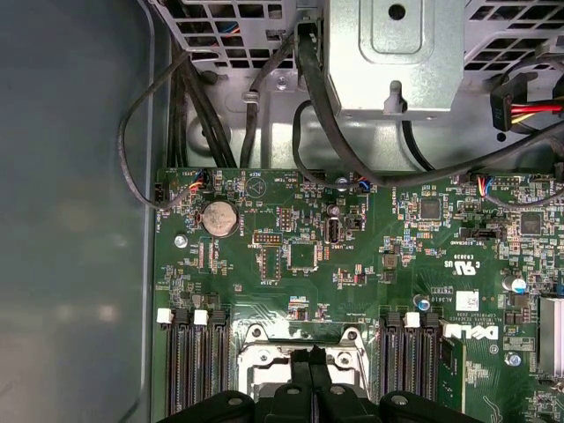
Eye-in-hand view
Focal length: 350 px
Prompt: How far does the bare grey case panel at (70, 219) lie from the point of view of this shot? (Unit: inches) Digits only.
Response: 5.3

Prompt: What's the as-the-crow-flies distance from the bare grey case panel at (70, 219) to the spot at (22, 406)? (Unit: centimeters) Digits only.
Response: 6.5

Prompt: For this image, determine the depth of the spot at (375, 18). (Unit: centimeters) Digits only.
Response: 12.3

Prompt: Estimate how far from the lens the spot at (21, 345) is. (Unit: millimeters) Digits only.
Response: 111

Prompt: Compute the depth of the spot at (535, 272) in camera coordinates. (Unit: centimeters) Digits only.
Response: 20.0

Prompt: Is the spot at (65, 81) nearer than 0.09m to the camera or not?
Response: no

